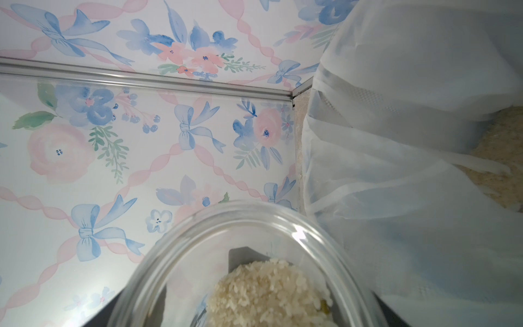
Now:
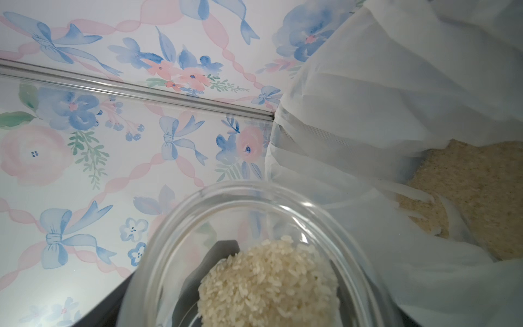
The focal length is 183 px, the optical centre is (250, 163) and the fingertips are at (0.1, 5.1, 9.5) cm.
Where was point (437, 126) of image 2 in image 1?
out of view
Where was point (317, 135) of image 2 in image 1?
[363, 102]
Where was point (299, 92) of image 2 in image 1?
[350, 43]
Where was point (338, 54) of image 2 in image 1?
out of view
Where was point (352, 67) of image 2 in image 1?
out of view
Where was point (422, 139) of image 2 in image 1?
[510, 90]
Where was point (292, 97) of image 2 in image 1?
[338, 52]
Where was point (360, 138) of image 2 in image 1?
[422, 99]
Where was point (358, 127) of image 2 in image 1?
[425, 82]
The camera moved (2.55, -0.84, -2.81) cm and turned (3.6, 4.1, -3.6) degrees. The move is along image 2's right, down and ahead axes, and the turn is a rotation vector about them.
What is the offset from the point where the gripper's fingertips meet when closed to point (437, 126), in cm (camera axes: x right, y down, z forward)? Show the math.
In image 1: out of view, so can't triangulate
Depth by eye ≈ 21.1 cm
Right of the camera ≈ 21.6 cm
Down from the camera ≈ -4.0 cm
Offset = (right, down, depth) - fingertips = (21.6, -4.0, 21.1) - (0.1, 5.1, 9.5) = (21.5, -9.1, 11.6) cm
Would closing now pinch that exact spot? no
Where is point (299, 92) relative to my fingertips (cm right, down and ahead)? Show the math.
In image 1: (350, 43)
Lens distortion: small
Without the rotation = (350, 43) rotated by (-3.6, -4.1, 3.6) degrees = (337, 68)
Shift in x = 337 - 299 = 38 px
Pixels from centre = 337 - 250 = 87 px
Depth = (focal length · move right - pixels from centre · move ahead) / shift = (183 · 2.55 - 87 · (-2.81)) / 38 = (466.65 - (-244.47)) / 38 = 711.12 / 38 = 18.7 cm
Right of the camera ≈ 5.1 cm
Down from the camera ≈ -6.8 cm
Offset = (right, down, depth) - fingertips = (5.1, -6.8, 18.7) - (0.1, 5.1, 9.5) = (5.0, -11.9, 9.2) cm
Would closing now pinch that exact spot? no
